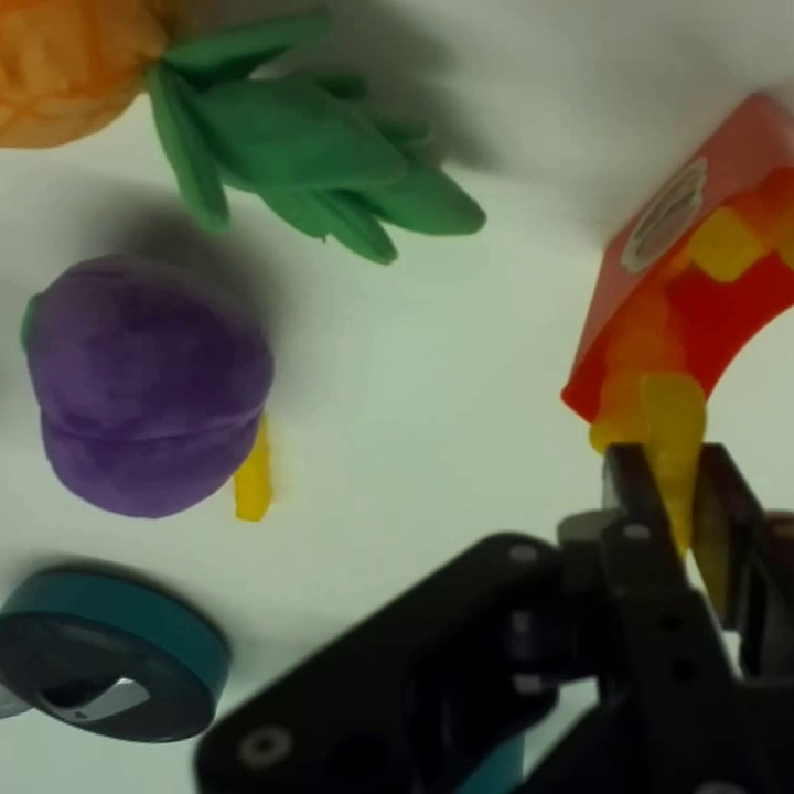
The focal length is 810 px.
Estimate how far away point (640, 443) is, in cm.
16.6
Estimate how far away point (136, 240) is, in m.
0.250
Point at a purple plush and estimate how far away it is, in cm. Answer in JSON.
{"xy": [150, 387], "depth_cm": 22.0}
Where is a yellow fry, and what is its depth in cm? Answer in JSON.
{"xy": [675, 407], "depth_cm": 16.1}
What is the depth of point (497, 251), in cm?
23.8
